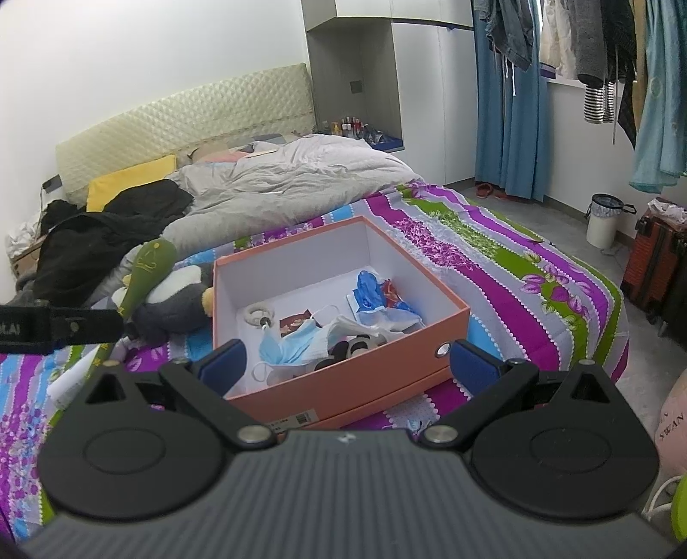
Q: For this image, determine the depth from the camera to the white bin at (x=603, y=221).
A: 145.1 cm
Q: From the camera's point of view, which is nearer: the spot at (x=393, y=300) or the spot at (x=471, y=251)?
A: the spot at (x=393, y=300)
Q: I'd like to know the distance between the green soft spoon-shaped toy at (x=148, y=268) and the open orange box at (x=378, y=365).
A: 47.7 cm
